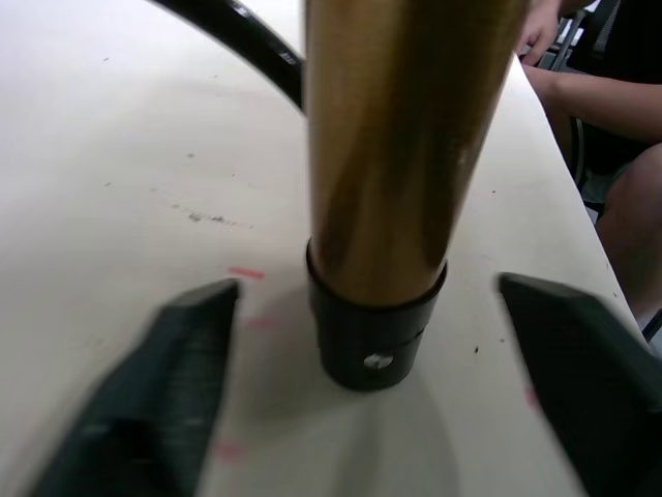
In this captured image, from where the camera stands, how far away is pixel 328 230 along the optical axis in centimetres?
7.2

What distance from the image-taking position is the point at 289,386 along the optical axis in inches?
3.90

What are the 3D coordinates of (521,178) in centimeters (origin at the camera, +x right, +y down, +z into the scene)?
(8.3, -3.0, 17.7)

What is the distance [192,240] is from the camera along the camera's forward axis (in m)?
0.13

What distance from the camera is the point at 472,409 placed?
0.10 metres

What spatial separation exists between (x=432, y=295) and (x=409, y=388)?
3.2cm

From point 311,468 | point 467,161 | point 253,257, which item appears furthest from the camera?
point 253,257

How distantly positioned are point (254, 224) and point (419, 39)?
3.88 inches

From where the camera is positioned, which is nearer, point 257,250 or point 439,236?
point 439,236

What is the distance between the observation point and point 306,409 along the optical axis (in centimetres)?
9.6

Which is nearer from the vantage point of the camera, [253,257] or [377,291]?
[377,291]

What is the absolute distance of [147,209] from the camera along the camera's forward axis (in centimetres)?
13.6

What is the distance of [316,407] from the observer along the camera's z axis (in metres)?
0.10

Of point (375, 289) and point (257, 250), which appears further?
point (257, 250)

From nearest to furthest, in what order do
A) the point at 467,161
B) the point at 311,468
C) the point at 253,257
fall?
the point at 467,161 < the point at 311,468 < the point at 253,257

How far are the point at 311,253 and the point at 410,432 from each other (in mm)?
49

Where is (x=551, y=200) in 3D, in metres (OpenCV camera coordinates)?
(0.090, -0.020, 0.166)

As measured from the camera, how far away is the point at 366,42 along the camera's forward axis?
4.9 cm

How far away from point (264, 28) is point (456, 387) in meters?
0.09

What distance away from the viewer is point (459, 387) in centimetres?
10.2

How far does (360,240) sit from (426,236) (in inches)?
0.44

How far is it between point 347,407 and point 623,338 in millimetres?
59

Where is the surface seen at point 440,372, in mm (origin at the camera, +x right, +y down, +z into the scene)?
(28, 32, 104)
